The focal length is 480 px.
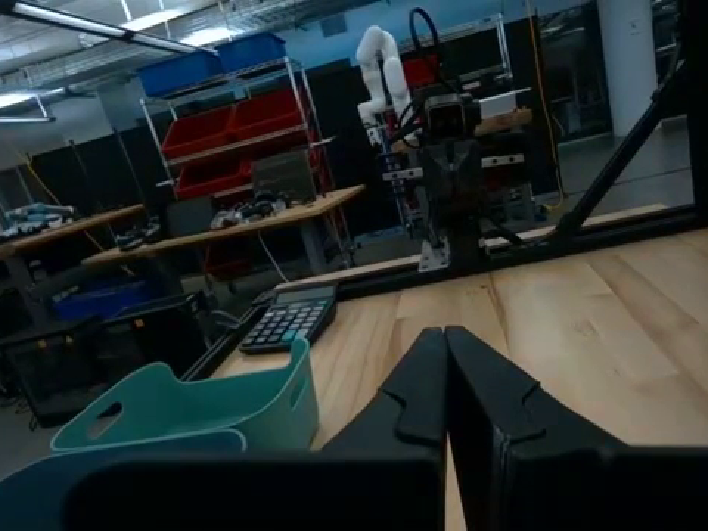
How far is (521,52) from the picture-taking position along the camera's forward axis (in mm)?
3565

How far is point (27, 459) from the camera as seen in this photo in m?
2.43

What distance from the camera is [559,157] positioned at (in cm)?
386.1

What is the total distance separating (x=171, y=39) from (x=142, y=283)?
216.0cm

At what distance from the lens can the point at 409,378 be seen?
0.255 feet

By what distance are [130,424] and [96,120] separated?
479.4 centimetres

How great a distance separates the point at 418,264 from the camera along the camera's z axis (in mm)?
808

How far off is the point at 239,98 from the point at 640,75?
3206mm

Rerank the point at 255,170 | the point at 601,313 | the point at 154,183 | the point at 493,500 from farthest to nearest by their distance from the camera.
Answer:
the point at 154,183
the point at 255,170
the point at 601,313
the point at 493,500

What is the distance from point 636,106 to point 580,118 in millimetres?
478

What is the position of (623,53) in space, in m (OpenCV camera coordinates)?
(2.169, -1.709, 3.661)

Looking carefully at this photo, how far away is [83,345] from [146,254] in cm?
63.2

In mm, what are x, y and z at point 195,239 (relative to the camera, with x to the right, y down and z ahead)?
(-885, -144, 2773)

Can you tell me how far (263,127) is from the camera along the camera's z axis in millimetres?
3560

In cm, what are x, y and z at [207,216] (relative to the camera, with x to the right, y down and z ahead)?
(-86.2, -29.2, 291.4)

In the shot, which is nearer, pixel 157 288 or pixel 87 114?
pixel 157 288

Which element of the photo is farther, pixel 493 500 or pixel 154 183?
pixel 154 183

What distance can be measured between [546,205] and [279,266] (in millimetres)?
2221

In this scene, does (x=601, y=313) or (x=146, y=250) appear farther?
(x=146, y=250)

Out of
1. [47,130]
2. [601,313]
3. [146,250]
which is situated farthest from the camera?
[47,130]

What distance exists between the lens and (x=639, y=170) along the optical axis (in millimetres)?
3645

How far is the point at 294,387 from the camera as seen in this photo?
0.42 meters

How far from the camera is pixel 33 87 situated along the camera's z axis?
450.6cm
